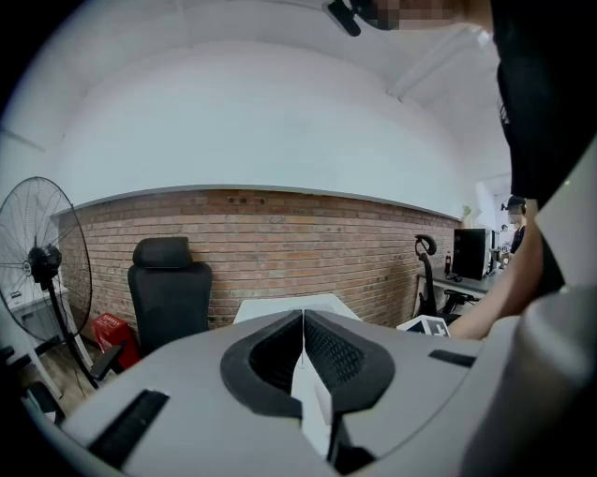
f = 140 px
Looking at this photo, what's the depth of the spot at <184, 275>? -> 642 mm
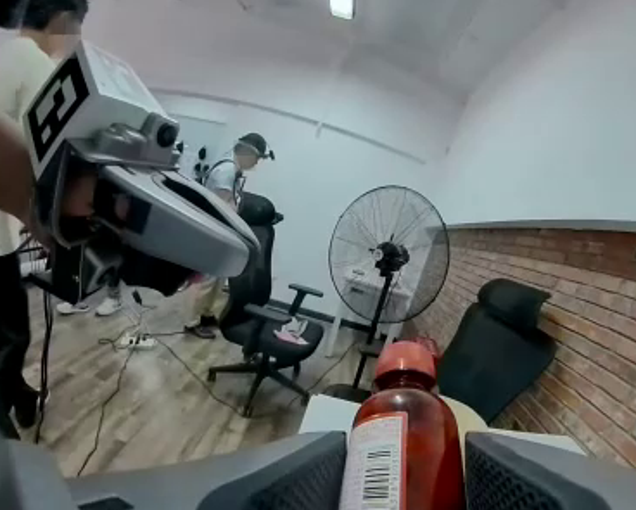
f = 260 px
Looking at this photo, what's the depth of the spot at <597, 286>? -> 547 mm
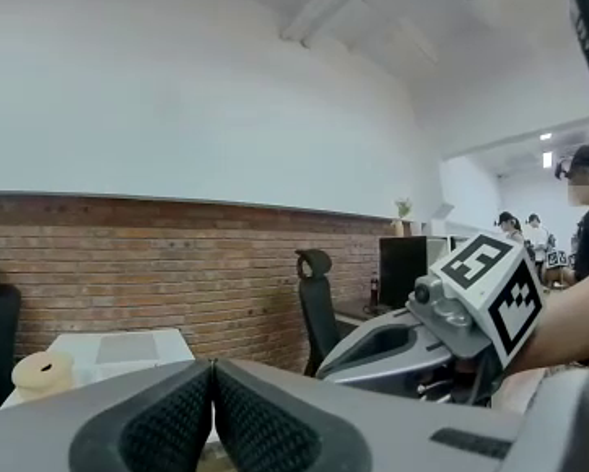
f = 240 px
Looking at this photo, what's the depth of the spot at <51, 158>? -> 683 mm
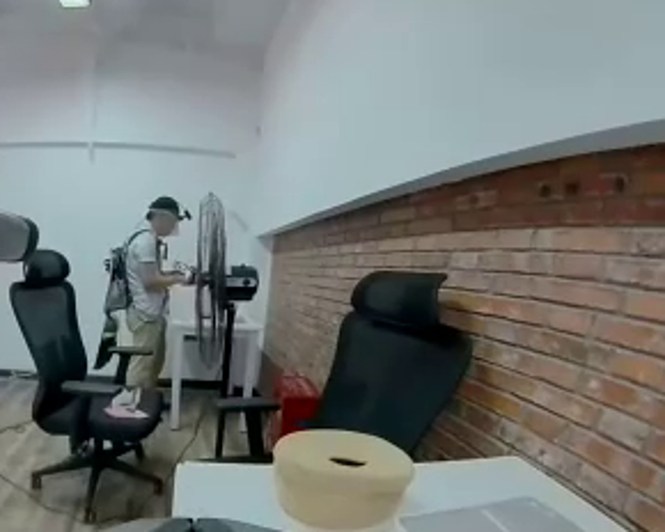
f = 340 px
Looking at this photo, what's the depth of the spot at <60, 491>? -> 1040 mm
